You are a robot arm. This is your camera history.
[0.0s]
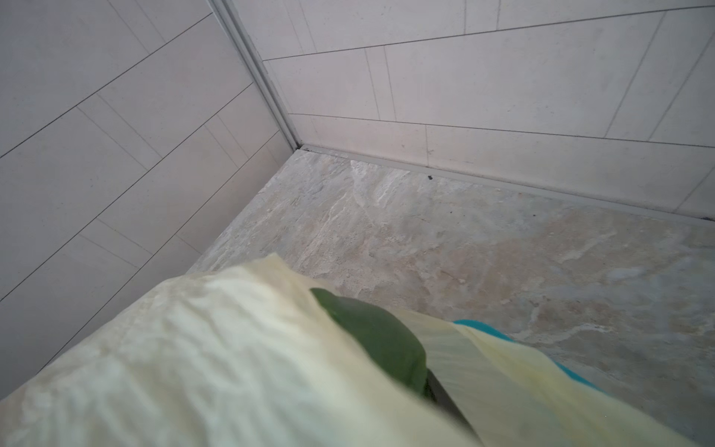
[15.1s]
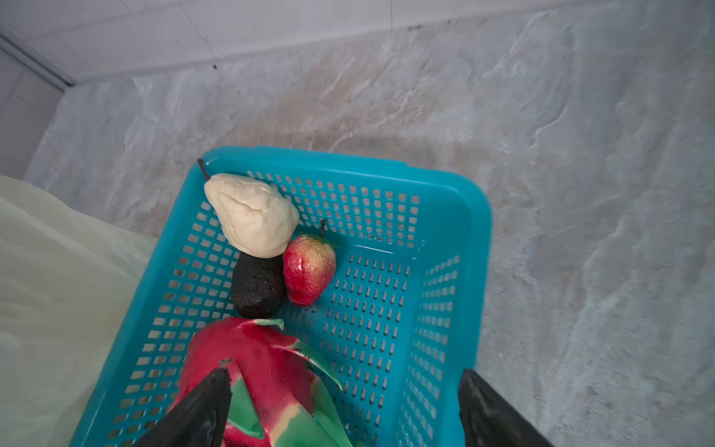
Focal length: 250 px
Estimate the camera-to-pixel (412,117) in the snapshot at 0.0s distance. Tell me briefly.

43.1 centimetres or so.

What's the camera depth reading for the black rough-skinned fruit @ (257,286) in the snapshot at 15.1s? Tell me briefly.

Close to 24.3 centimetres.

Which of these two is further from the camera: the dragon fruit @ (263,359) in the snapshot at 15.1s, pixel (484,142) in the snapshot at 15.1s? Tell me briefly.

That's pixel (484,142) in the snapshot at 15.1s.

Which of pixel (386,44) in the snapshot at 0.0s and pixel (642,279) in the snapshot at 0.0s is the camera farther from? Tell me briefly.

It would be pixel (386,44) in the snapshot at 0.0s.

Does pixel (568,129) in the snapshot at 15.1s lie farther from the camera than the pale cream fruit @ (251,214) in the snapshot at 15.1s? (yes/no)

yes

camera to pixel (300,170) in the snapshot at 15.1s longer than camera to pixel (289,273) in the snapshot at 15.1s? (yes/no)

no

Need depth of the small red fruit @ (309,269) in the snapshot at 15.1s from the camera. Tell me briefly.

Looks like 24.0 centimetres.

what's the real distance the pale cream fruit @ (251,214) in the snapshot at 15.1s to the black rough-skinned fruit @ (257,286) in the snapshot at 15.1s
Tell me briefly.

I'd say 6.9 centimetres.

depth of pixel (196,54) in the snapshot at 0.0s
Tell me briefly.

Around 50.8 centimetres.

